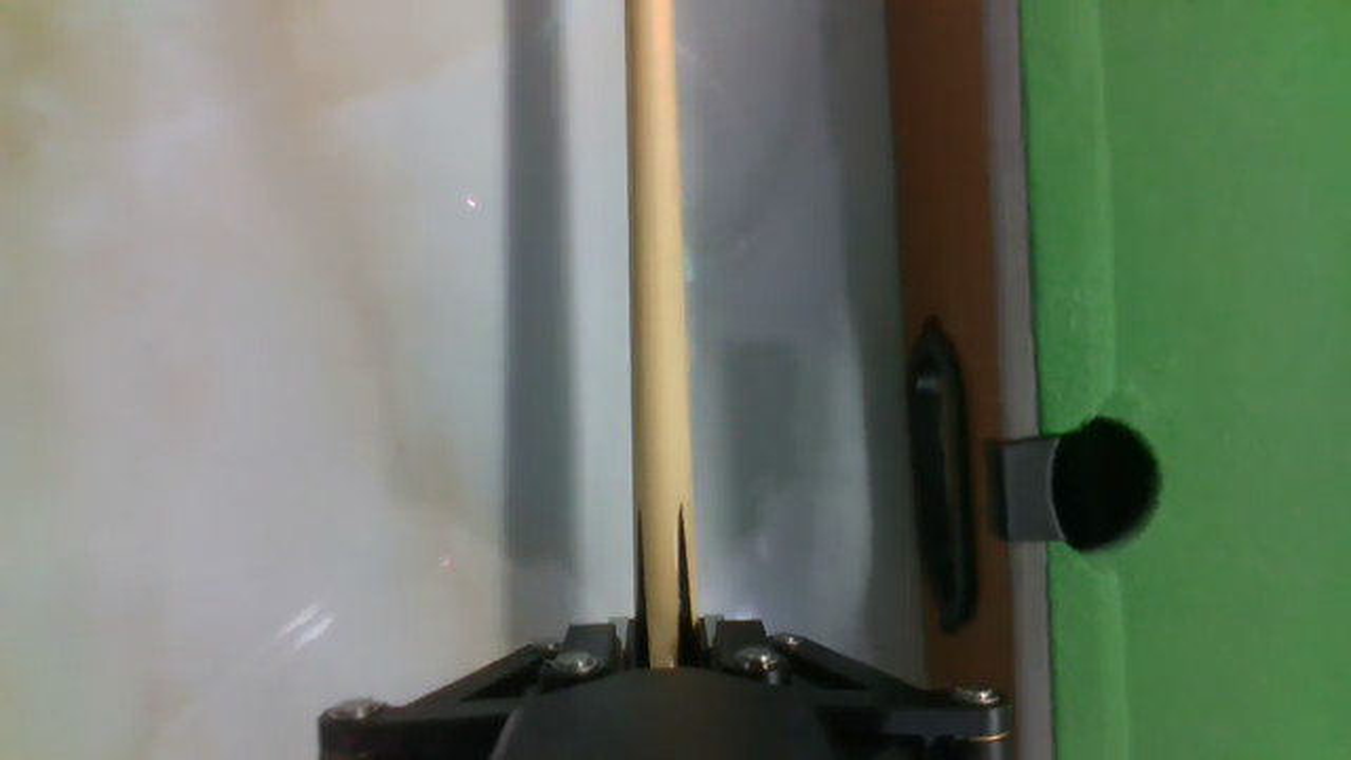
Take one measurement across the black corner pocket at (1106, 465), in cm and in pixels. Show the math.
Physical span ≈ 3.2 cm
Endpoints: (1106, 419), (1106, 545)
Apparent span = 545 - 419 = 126 px
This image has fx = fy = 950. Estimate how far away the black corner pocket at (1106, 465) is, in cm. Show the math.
Distance from the camera = focal length * physical span / apparent span = 950 * 3.2 / 126 = 24.1 cm
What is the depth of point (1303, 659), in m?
0.245
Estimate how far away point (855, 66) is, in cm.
28.1
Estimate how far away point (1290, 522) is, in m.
0.242
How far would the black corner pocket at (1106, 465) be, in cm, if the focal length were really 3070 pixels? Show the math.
Distance from the camera = focal length * physical span / apparent span = 3070 * 3.2 / 126 = 78.0 cm
